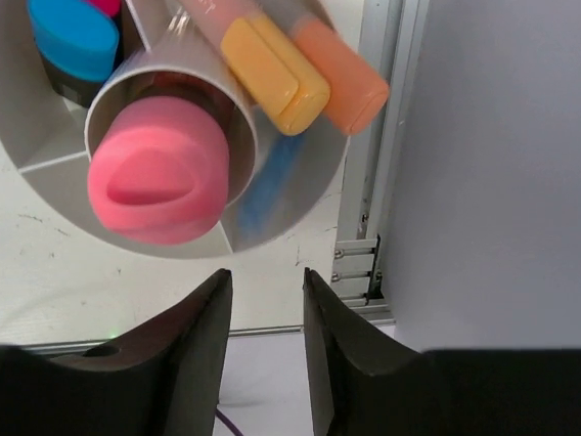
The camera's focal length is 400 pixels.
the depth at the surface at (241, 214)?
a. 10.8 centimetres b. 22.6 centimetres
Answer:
b
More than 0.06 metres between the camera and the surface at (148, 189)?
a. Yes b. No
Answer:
a
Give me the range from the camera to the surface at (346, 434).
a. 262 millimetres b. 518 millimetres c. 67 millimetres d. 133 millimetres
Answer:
c
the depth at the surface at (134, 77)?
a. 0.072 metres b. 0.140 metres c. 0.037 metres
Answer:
b
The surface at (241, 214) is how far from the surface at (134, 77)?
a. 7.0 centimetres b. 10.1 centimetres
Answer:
b
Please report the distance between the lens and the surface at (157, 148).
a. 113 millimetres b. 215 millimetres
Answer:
a
